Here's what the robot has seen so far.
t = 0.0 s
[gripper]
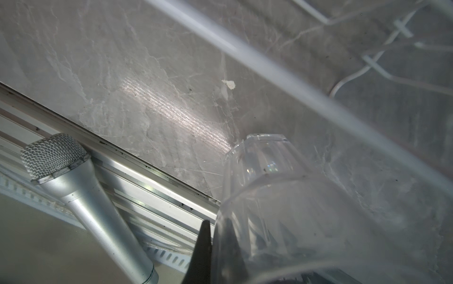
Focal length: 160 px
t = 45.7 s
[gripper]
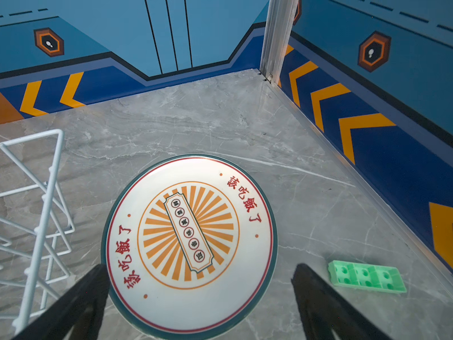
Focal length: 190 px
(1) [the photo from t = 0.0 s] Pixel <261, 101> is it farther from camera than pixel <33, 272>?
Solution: No
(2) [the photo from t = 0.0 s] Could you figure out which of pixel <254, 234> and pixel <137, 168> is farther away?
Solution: Pixel <137, 168>
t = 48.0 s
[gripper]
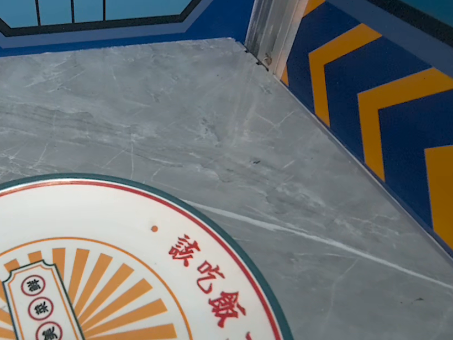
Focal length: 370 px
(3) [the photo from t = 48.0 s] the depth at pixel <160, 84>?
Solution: 369 mm
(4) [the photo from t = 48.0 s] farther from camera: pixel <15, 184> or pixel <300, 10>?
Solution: Pixel <300, 10>
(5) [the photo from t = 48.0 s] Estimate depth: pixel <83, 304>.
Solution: 151 mm
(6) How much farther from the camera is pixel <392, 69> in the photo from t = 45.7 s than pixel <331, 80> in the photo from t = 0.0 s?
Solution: 129 mm
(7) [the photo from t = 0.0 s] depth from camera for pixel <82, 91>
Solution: 164 mm
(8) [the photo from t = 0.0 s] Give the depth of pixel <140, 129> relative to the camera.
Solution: 175 mm
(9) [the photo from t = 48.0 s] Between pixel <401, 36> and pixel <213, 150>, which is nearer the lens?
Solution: Pixel <213, 150>
